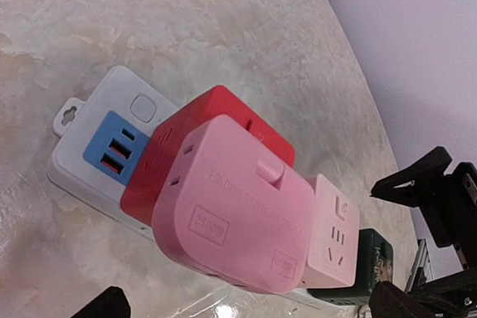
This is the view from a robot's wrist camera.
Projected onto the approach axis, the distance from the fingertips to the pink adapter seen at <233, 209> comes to 24 mm.
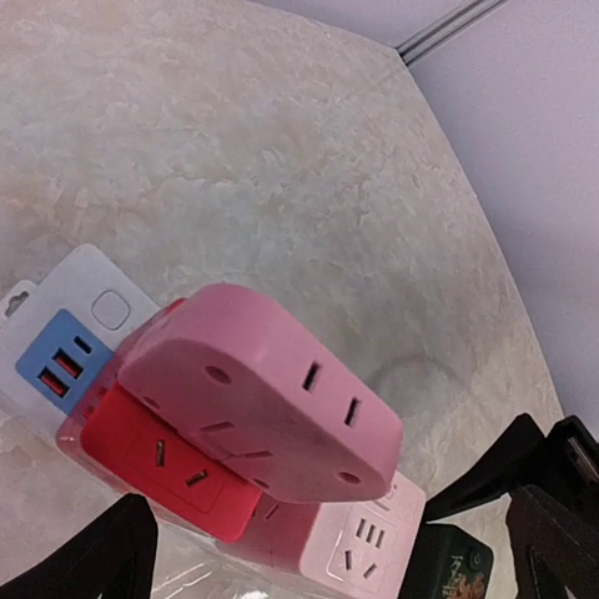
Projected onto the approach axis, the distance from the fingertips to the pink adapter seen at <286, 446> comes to 14 mm.
